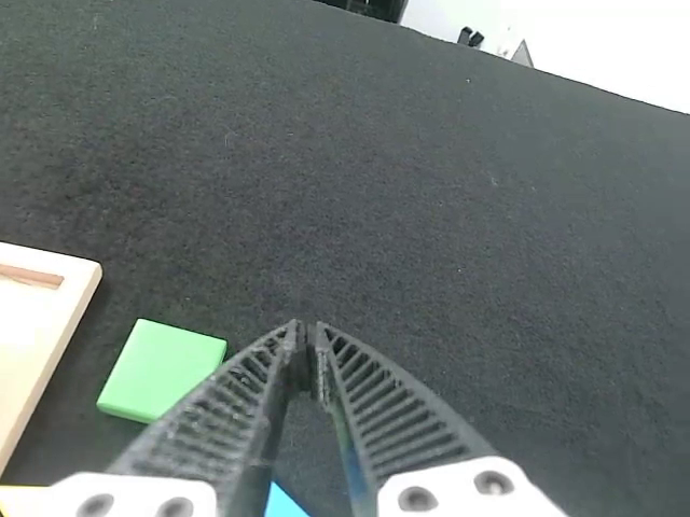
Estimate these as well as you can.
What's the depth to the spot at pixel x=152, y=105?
Approximately 27.1 cm.
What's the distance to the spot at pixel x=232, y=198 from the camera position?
Approximately 24.1 cm.
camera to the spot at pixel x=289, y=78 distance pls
Approximately 32.0 cm.
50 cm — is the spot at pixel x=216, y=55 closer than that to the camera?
Yes.
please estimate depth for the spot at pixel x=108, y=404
Approximately 17.0 cm.
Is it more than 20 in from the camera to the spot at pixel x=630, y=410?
No.
